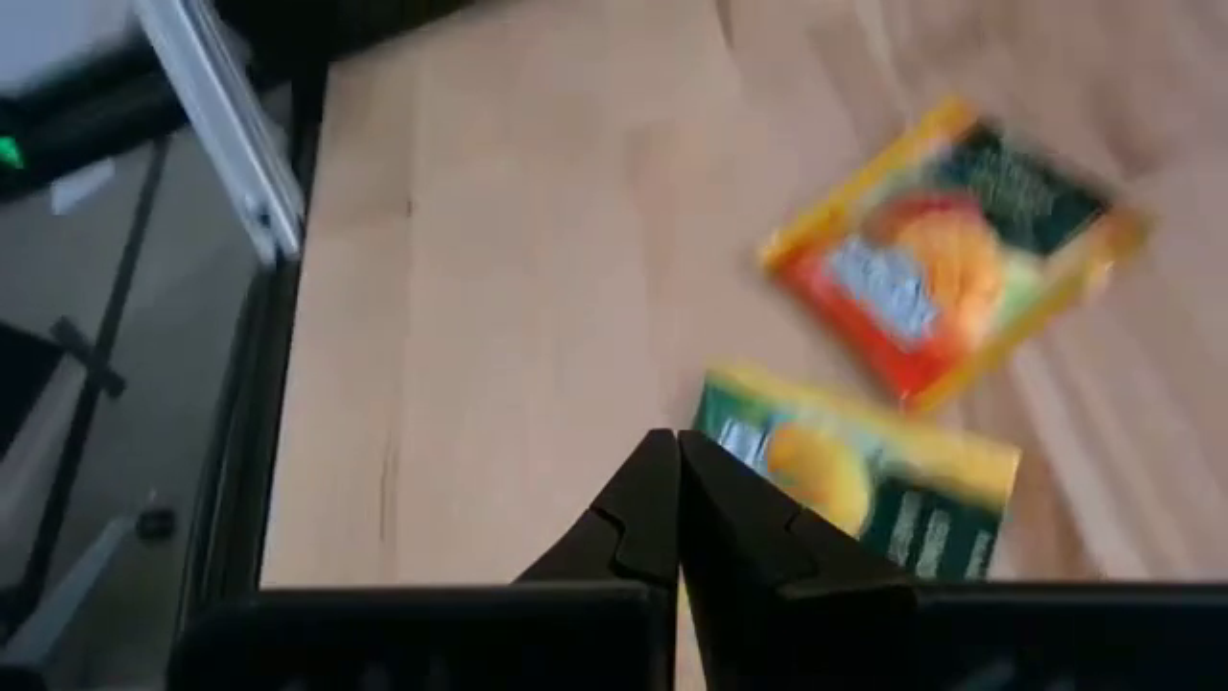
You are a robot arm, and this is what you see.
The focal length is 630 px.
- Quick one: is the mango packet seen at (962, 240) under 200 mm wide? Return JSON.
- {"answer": true}
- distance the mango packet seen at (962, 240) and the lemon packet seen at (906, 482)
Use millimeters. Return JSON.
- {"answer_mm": 69}
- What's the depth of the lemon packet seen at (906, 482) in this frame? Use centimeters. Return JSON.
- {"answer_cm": 14.8}
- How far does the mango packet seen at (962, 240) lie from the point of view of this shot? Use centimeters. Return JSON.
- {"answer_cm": 16.8}
